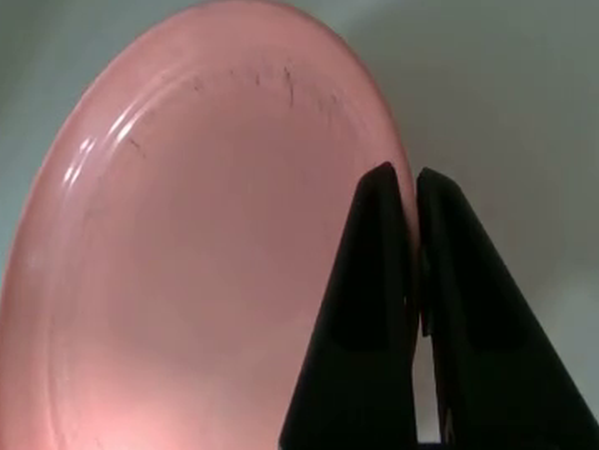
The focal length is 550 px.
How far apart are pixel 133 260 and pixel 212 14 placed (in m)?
0.085

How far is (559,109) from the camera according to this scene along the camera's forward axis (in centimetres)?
17.4

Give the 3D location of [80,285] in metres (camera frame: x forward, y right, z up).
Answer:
(0.200, -0.076, -0.021)

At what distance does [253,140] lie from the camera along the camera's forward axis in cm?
16.3

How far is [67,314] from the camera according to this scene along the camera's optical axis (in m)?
0.201

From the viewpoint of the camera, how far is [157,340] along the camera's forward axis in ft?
0.596

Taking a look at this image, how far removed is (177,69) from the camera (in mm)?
176

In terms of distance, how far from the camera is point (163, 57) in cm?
17.7

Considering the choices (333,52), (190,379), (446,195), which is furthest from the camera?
(190,379)

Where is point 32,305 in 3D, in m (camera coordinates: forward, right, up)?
(0.203, -0.093, -0.028)

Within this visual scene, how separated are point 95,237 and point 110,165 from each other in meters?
0.026

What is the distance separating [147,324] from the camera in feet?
0.606

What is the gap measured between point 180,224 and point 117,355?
49mm

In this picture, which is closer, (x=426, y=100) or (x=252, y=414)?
(x=252, y=414)

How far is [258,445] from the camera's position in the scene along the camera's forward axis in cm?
15.1

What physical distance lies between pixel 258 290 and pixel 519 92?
11.3 cm

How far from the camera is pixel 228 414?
0.161m

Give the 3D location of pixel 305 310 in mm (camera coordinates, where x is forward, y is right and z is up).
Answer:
(149, 2, -23)

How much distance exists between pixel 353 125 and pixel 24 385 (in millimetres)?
145

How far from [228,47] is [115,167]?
0.064m

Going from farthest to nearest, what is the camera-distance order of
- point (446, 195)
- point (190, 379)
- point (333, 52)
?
point (190, 379)
point (333, 52)
point (446, 195)

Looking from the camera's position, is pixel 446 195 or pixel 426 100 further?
pixel 426 100

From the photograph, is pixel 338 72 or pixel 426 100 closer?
pixel 338 72
